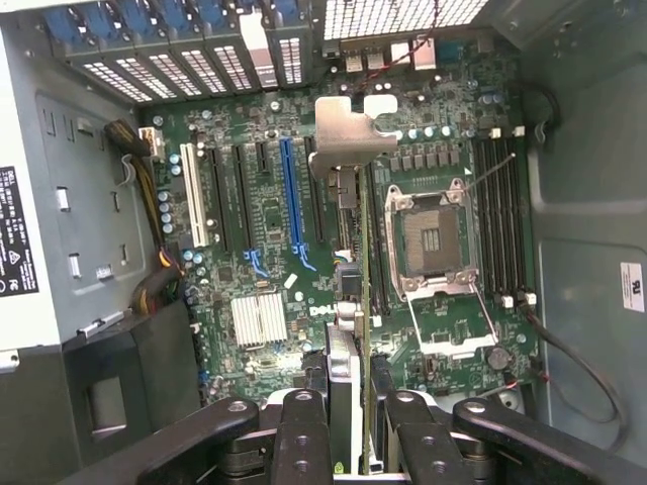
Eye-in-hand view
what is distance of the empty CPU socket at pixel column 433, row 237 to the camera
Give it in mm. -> I'd say 347 mm.
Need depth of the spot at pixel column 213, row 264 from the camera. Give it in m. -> The spot at pixel column 213, row 264 sits about 0.346 m away.
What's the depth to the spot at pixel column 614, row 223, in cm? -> Roughly 25.8 cm from the viewpoint.
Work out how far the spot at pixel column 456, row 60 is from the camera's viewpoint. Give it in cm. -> I'd estimate 33.6 cm.
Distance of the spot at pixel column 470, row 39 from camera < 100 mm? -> nope
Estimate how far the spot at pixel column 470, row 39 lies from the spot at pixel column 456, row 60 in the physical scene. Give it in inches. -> Best guess: 0.8 in.
